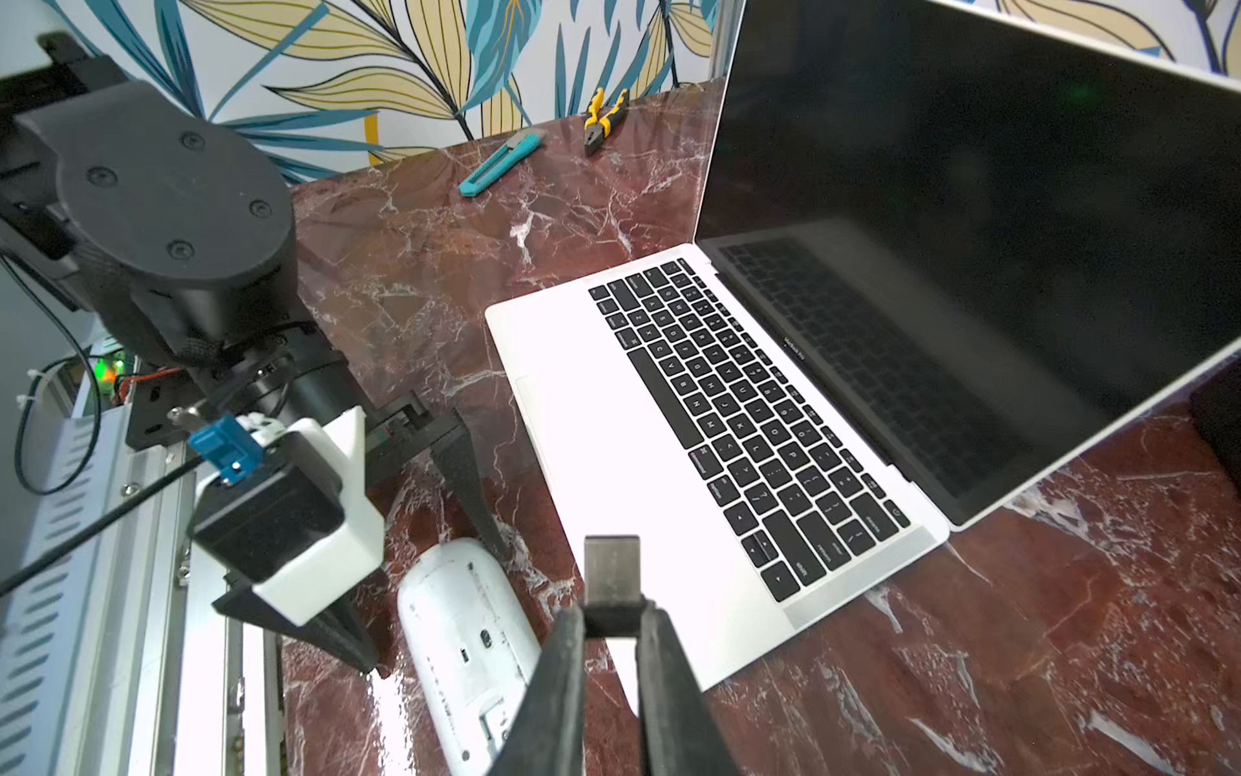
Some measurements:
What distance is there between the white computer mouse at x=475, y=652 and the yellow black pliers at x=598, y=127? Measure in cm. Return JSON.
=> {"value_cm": 57.1}
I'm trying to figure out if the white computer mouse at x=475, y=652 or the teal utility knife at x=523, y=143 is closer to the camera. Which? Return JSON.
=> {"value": "white computer mouse"}
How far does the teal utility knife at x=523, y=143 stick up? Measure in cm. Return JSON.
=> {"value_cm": 1.6}
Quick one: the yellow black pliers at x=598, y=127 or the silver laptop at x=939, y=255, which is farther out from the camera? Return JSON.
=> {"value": "yellow black pliers"}
